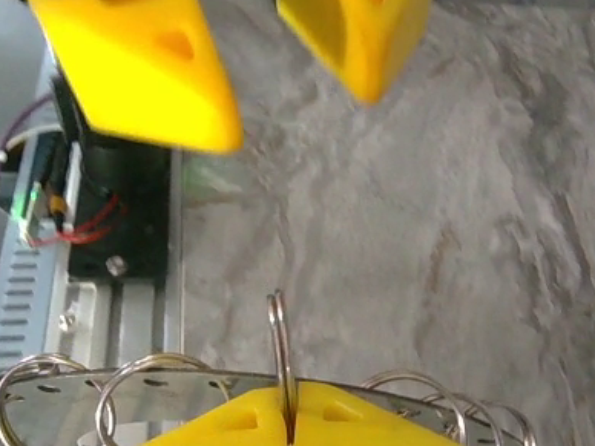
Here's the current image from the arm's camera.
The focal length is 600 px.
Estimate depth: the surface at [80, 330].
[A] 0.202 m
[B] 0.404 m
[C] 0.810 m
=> B
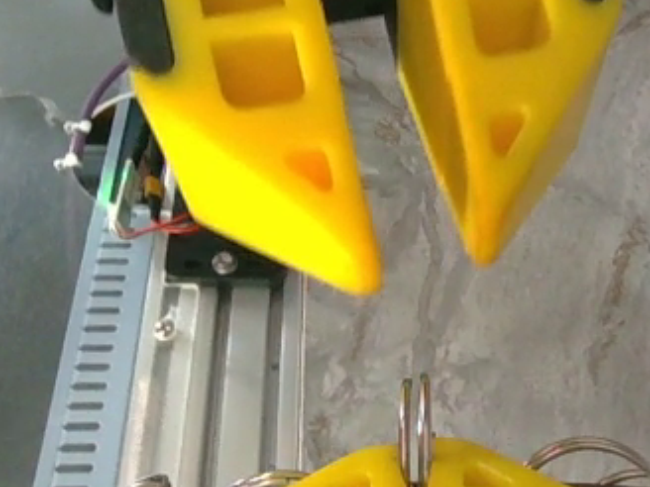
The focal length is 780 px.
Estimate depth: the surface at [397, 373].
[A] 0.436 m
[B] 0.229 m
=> A
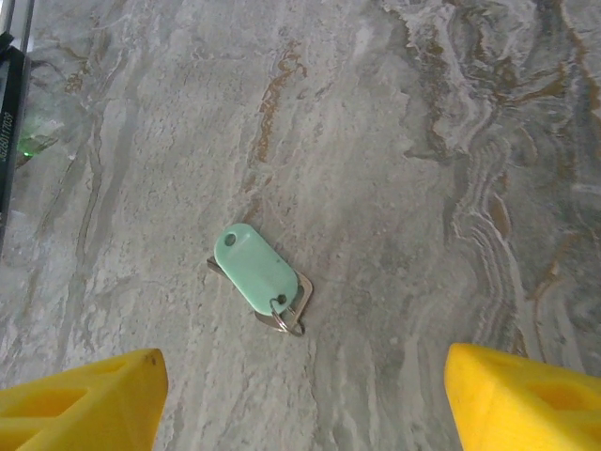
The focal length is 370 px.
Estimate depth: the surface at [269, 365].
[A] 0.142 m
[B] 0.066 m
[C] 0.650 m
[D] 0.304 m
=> A
